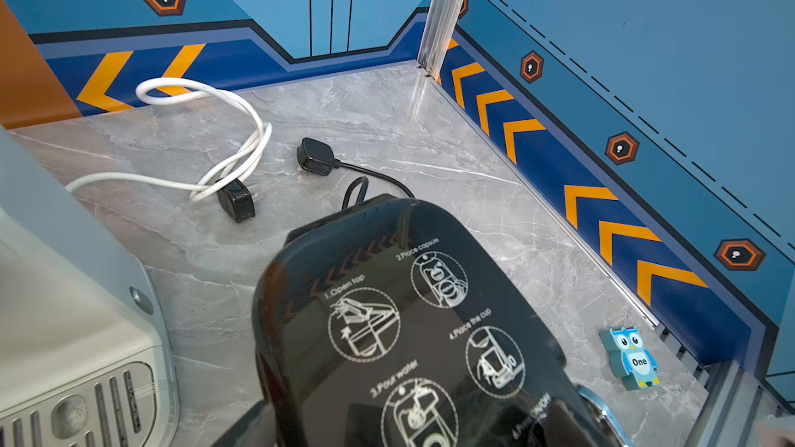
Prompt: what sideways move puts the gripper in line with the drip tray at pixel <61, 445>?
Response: Left by 0.253 m

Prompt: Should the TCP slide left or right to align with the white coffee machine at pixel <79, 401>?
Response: Left

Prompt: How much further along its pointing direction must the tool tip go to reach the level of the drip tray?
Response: Approx. 0.074 m

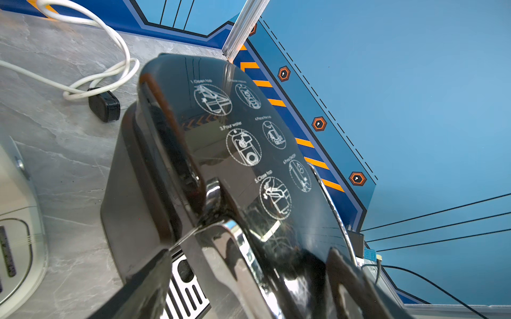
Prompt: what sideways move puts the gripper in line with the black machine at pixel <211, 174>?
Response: Left by 0.018 m

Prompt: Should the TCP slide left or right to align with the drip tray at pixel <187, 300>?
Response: Left

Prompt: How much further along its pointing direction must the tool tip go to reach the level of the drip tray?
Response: Approx. 0.067 m

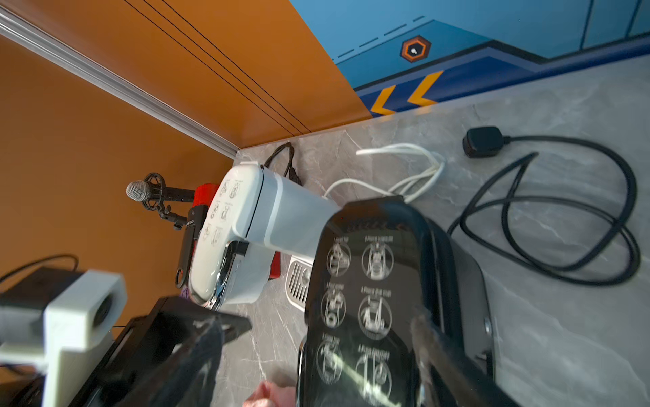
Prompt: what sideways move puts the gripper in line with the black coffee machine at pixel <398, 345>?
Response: Right by 0.047 m

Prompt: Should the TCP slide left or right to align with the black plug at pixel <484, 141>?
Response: Right

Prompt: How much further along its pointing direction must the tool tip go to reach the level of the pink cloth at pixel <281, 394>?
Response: Approx. 0.157 m

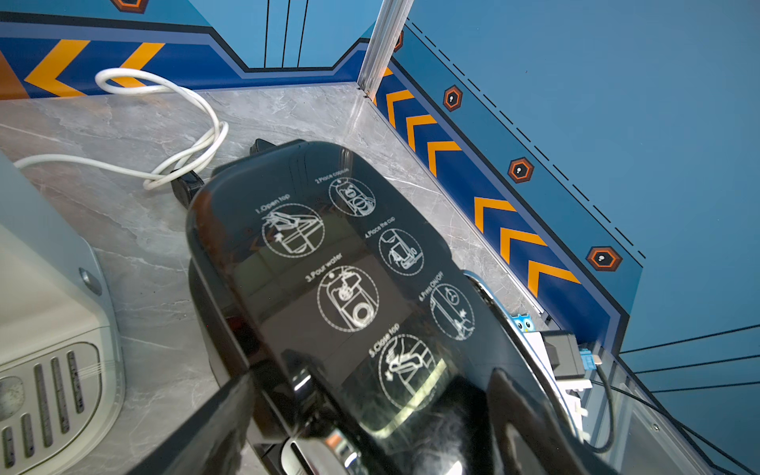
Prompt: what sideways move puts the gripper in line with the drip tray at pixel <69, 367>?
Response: Left by 0.241 m

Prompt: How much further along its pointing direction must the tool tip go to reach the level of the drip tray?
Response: Approx. 0.082 m

